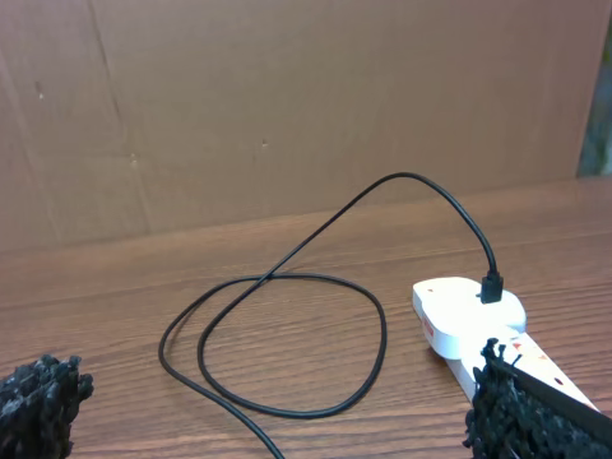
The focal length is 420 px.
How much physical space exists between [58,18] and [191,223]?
0.321 meters

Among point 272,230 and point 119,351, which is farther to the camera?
point 272,230

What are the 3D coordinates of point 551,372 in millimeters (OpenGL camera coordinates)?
(165, -97, -288)

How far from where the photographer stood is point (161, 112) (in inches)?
22.10

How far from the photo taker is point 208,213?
0.629 metres

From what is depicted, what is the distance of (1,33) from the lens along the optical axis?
1.632ft

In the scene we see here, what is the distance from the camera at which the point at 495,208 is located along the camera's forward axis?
0.590m

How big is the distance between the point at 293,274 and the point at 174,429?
218 mm

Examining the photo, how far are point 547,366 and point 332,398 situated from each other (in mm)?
152

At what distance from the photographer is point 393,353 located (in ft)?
1.163

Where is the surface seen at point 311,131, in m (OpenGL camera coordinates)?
(0.007, 0.140, -0.594)

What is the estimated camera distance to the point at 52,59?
1.697 feet

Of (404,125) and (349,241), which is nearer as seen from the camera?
(349,241)

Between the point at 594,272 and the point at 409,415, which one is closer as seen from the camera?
the point at 409,415

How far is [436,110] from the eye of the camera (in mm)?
599

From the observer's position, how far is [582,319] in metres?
0.374

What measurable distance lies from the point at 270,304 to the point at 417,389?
0.172 meters

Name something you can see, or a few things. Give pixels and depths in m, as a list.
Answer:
- brown cardboard wall (258,102): 0.569 m
- socket (467,319): 0.305 m
